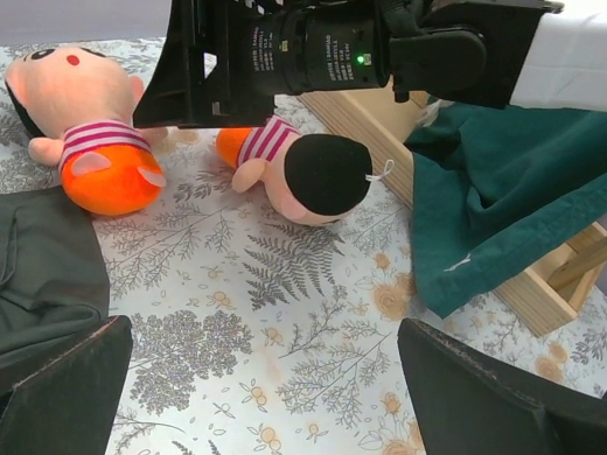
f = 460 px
### To keep the green cloth located at <513, 180> in the shot while discarding one half, left or right, which half goes?
A: right B: left
B

### Counting pixel columns from the left edge, does the doll located at <74, 98> come before the middle column?
A: yes B: no
A

